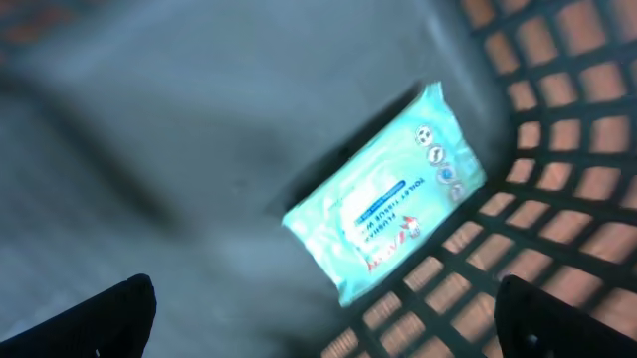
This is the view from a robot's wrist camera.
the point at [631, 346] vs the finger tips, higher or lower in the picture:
lower
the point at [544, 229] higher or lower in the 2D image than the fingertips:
higher
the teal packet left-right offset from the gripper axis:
right 1.3 in
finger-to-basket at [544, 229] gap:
6.2 in
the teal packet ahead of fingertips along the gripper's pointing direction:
4.0 in
